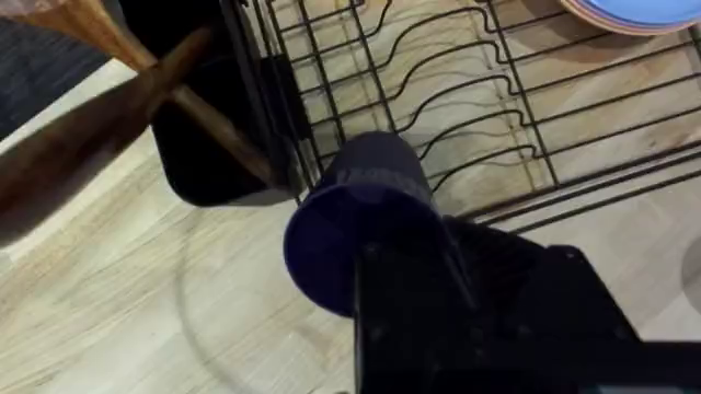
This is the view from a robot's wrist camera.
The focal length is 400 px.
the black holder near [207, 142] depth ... 24.3 cm.
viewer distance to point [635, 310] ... 32.7 cm.
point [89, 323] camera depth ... 31.6 cm.
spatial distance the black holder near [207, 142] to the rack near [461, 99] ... 21.1 cm.
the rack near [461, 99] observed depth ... 33.7 cm.
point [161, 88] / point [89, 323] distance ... 25.0 cm.
